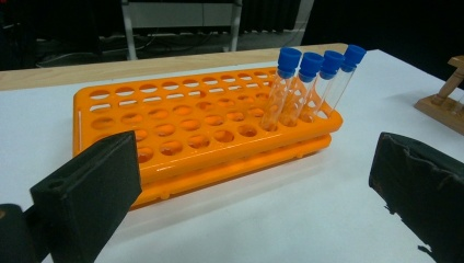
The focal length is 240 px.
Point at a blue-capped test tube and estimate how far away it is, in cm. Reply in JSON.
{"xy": [290, 54], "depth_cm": 17.4}
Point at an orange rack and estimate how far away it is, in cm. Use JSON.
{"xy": [192, 115], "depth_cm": 21.8}
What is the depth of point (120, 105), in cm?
22.1
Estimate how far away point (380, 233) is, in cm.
20.4
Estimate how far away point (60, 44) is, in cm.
164.1
